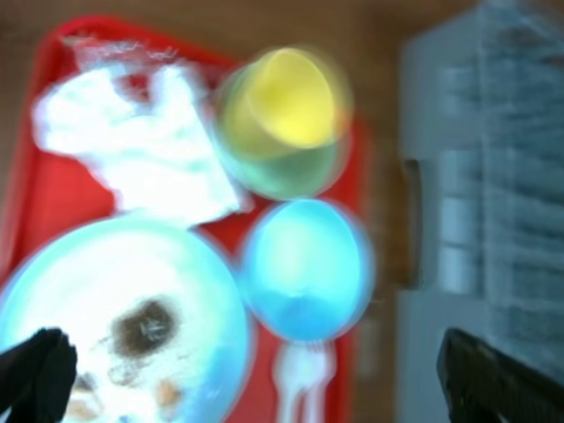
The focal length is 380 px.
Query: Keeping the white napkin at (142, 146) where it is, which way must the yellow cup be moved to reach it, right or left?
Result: Left
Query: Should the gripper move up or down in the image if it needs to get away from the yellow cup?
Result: Down
